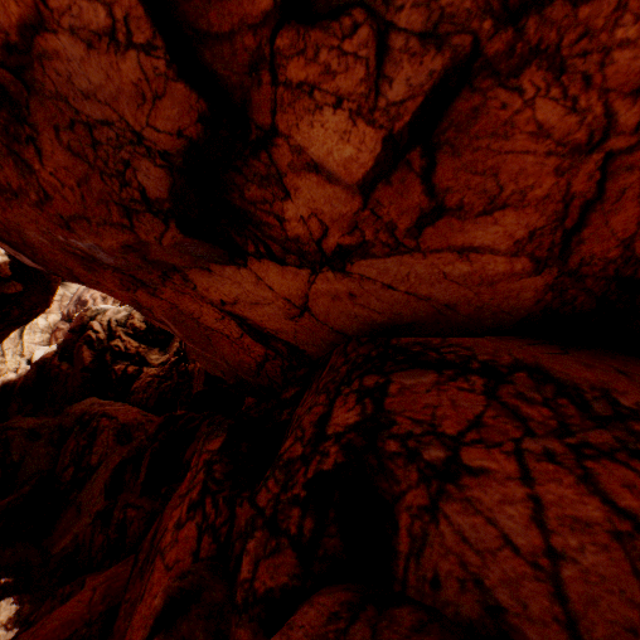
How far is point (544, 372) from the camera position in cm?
492

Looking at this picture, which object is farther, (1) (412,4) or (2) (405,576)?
(1) (412,4)

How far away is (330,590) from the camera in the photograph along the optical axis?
12.1 ft

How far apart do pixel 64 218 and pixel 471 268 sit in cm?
804

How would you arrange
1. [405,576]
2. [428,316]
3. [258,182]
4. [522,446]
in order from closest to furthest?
[405,576], [522,446], [258,182], [428,316]

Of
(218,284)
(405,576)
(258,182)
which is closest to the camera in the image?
(405,576)

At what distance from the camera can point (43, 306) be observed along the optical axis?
2787 centimetres

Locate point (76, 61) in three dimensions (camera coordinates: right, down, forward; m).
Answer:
(-3.56, -3.77, 5.57)

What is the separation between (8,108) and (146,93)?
341 centimetres

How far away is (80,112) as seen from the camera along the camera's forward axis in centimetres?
631

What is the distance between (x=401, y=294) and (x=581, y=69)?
12.4ft

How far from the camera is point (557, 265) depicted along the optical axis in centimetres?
597

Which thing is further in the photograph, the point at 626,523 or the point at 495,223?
the point at 495,223

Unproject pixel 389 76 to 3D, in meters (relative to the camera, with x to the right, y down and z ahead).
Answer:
(0.80, -2.87, 4.81)

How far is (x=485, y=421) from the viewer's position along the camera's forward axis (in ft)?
15.0

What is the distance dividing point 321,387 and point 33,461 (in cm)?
3393

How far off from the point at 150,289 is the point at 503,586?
31.7ft

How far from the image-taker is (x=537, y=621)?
3396 mm

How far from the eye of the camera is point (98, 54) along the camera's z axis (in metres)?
5.31

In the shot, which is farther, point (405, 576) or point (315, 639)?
point (405, 576)

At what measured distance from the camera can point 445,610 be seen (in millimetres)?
3669

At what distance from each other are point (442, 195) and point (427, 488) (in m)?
3.88

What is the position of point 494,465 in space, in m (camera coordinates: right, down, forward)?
(1.69, 1.43, 4.13)
